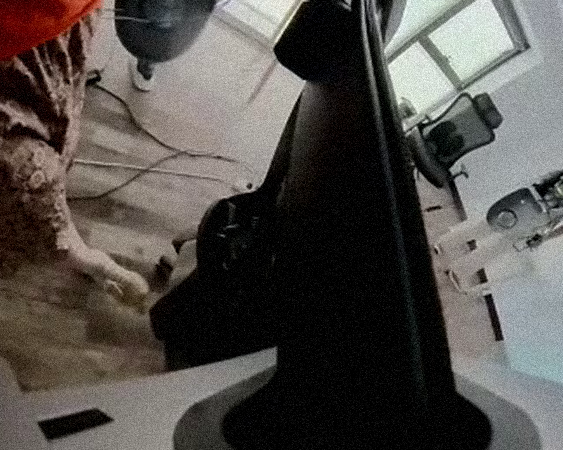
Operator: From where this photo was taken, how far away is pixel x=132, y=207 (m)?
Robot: roughly 1.01 metres
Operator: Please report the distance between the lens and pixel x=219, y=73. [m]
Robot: roughly 1.55 metres
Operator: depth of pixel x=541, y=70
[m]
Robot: roughly 1.75 metres
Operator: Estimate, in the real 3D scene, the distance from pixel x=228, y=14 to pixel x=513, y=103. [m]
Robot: roughly 3.17 metres
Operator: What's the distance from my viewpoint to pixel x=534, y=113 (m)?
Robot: roughly 1.91 metres
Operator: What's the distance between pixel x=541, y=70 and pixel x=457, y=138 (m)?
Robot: roughly 1.62 metres
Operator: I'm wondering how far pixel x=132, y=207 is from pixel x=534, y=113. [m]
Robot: roughly 3.67 metres
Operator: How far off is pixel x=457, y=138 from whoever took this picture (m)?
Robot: roughly 2.02 metres
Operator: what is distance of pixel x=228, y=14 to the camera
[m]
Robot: roughly 1.75 metres
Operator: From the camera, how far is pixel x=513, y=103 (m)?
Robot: roughly 2.09 metres
